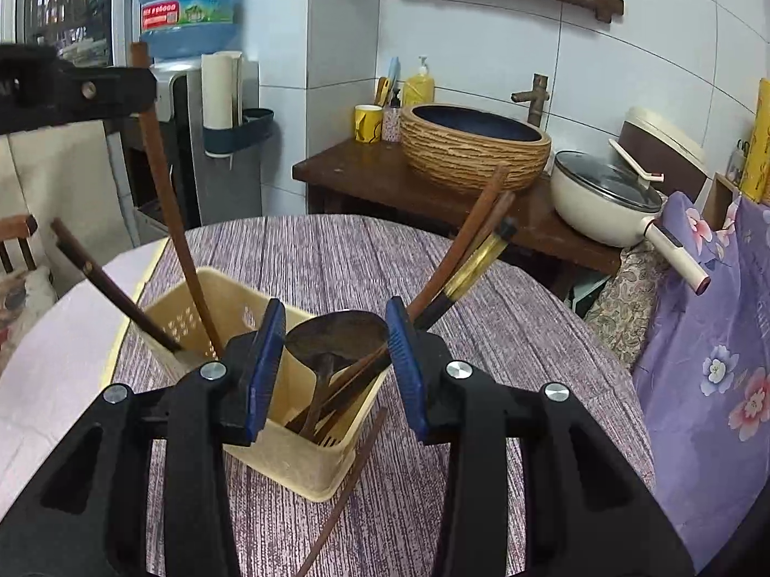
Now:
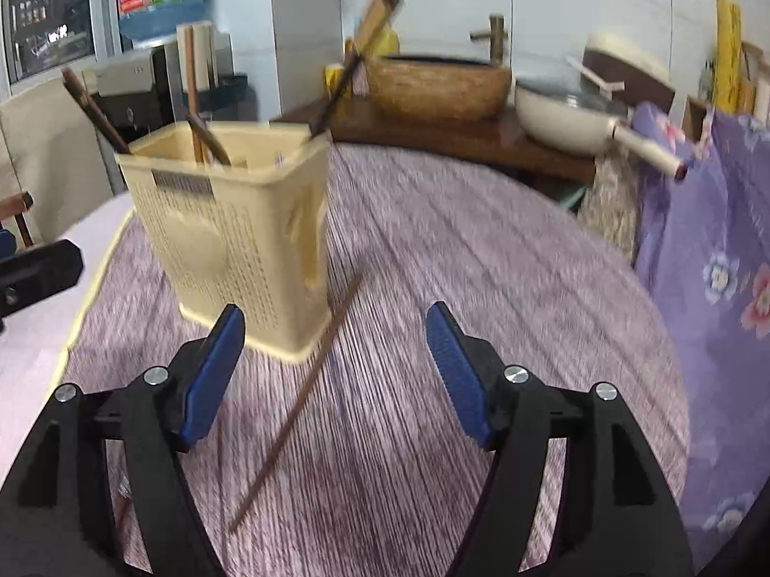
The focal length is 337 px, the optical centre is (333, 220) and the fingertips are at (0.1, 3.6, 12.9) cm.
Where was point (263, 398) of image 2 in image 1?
[289, 532]
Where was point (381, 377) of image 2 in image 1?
[396, 520]
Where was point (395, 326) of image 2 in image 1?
[414, 469]
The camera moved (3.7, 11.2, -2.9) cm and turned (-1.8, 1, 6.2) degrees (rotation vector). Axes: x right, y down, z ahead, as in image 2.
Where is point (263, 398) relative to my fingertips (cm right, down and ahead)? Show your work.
Match in image 1: (289, 532)
Lens distortion: too large to triangulate
Depth by eye ≈ 20.8 cm
Right of the camera ≈ -4.9 cm
Down from the camera ≈ 12.4 cm
From the fingertips = (right, down, depth) − fingertips = (-4.9, 12.4, 20.8) − (0.1, 3.6, 12.9) = (-5.0, 8.8, 7.9) cm
Between the fingers? no
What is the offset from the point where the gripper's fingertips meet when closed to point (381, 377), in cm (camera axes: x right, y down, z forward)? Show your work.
Match in image 1: (396, 520)
Lens distortion: too large to triangulate
Depth by eye ≈ 21.9 cm
Right of the camera ≈ 3.4 cm
Down from the camera ≈ 11.1 cm
From the fingertips = (right, down, depth) − fingertips = (3.4, 11.1, 21.9) − (0.1, 3.6, 12.9) = (3.3, 7.5, 9.0) cm
Between the fingers? no
